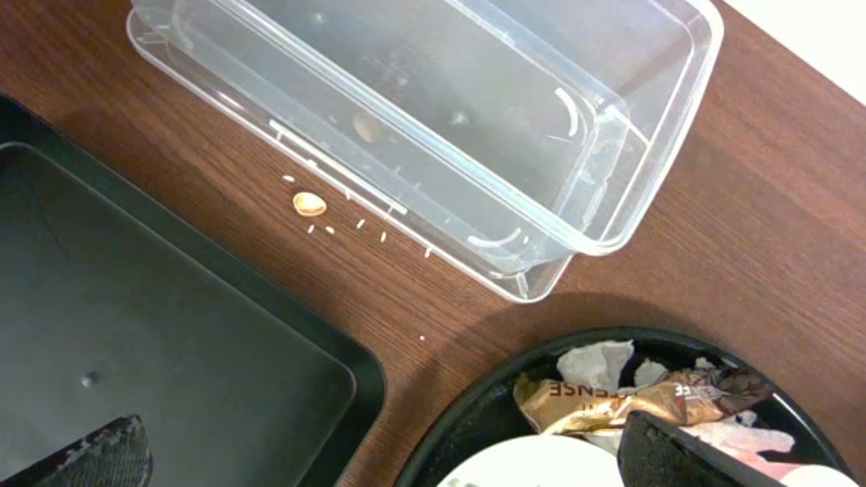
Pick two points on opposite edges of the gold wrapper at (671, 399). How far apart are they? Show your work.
Physical size ≈ 15.7 cm
Edge pixels: (518, 405), (768, 396)
Size in the image = √((768 - 518)² + (405 - 396)²) = 250 px
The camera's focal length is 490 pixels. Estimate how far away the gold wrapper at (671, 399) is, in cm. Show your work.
Distance = focal length × physical size / size in the image = 490 × 15.7 / 250 = 30.8 cm
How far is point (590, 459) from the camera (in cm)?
28.5
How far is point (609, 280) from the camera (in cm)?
34.7
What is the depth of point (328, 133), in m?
0.314
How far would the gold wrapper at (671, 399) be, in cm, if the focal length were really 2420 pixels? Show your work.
Distance = focal length × physical size / size in the image = 2420 × 15.7 / 250 = 152.0 cm
